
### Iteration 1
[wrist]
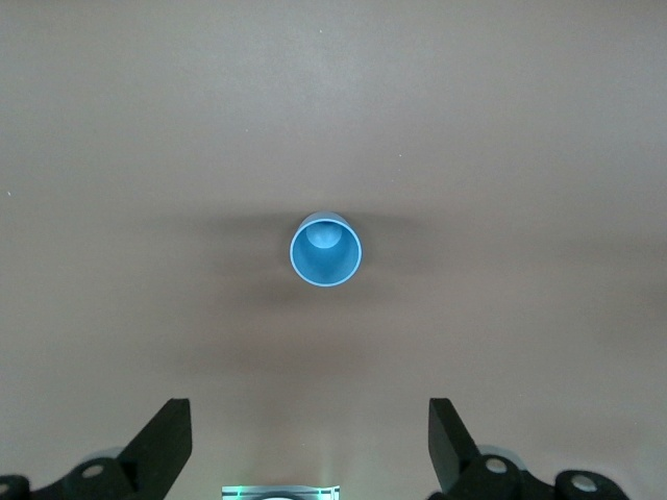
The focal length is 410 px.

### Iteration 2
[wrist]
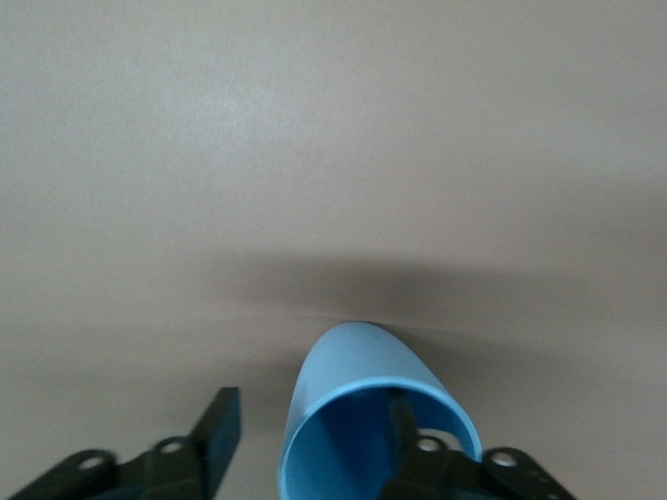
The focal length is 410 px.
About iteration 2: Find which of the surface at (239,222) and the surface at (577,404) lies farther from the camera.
The surface at (577,404)
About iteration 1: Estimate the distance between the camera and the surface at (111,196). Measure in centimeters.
51.7 centimeters
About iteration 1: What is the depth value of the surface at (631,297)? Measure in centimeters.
61.1 centimeters
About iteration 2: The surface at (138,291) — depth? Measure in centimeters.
24.1 centimeters
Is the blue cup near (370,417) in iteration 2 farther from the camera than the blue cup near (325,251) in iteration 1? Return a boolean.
False
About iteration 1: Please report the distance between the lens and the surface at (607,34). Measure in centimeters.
49.1 centimeters
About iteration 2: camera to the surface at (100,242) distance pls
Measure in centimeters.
23.4 centimeters
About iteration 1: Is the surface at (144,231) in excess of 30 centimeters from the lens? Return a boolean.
True
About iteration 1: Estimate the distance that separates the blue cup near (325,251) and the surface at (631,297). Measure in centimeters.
47.5 centimeters
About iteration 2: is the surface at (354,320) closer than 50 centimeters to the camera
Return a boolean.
True
